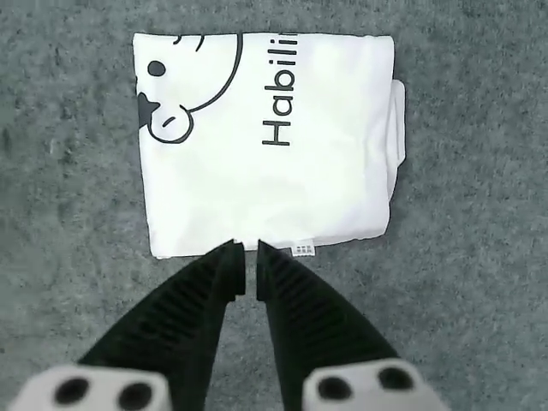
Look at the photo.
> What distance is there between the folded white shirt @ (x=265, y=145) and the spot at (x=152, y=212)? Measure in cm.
approx 8.3 centimeters
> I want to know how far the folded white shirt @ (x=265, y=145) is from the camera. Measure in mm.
It's about 248 millimeters away.
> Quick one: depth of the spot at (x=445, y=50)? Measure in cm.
About 27.4 centimeters from the camera.
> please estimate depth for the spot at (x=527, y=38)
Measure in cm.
That's 27.9 centimeters.
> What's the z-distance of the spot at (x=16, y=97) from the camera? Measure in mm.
It's about 245 millimeters away.
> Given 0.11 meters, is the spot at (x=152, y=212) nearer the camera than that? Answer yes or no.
No.
